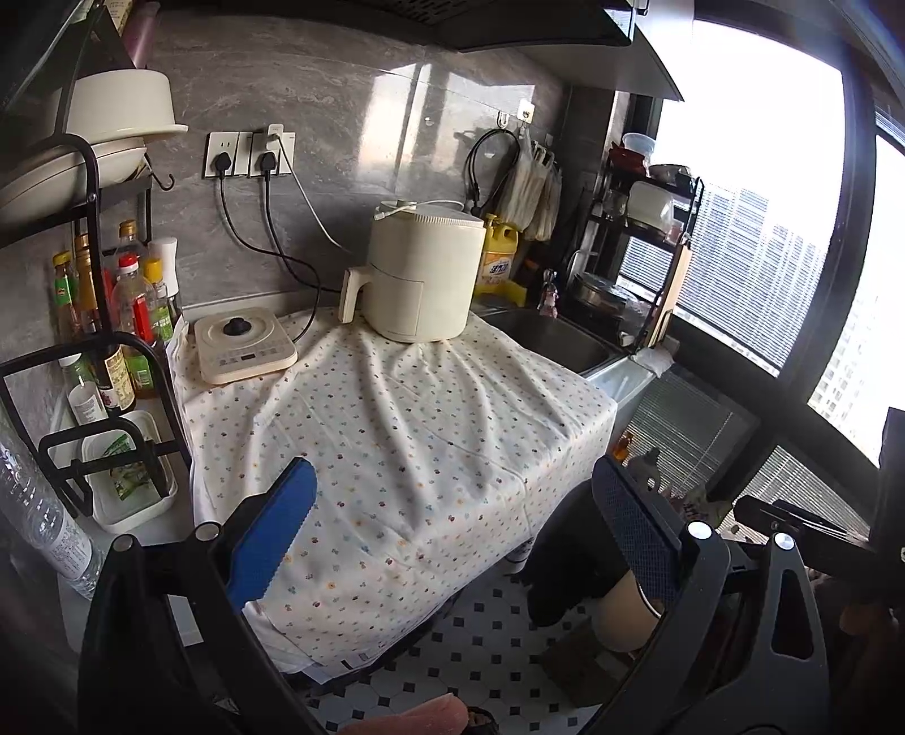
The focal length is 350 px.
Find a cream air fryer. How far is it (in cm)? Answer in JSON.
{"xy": [422, 272], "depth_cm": 60.6}
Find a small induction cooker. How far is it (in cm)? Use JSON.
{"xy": [244, 351], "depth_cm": 50.6}
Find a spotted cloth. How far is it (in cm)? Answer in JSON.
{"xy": [396, 430], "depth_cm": 46.0}
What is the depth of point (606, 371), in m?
0.77
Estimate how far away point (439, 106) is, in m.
0.67
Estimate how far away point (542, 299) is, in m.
0.94
